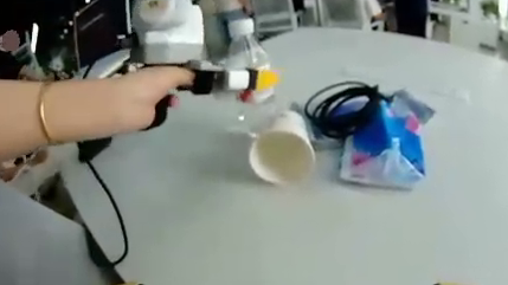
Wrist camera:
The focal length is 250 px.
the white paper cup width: 7 cm
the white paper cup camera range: 28 cm
